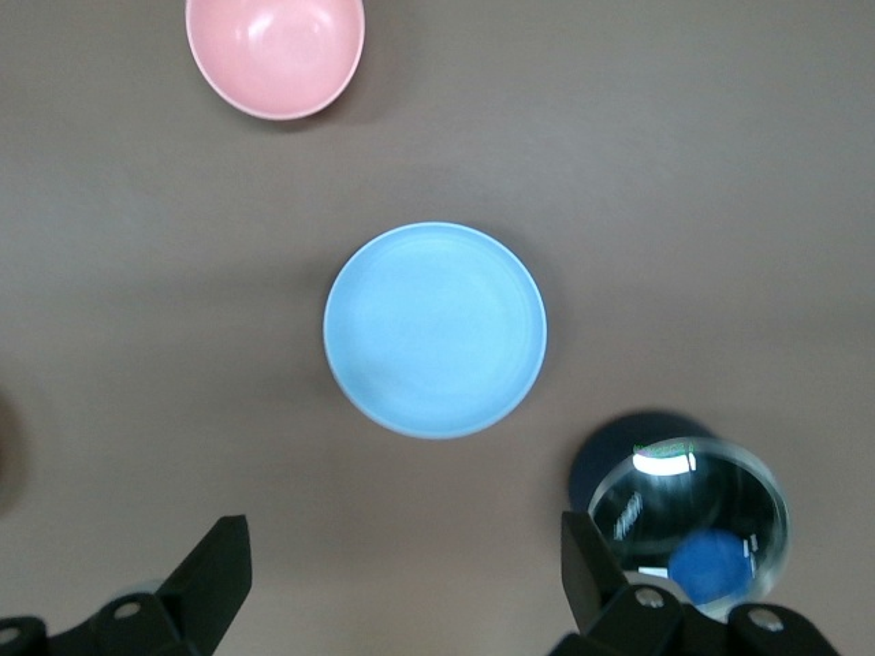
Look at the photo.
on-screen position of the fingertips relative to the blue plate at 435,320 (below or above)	below
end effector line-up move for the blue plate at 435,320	9 millimeters to the right, then 30 millimeters up
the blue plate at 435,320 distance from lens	491 millimeters
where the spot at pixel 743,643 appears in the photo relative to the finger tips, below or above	below
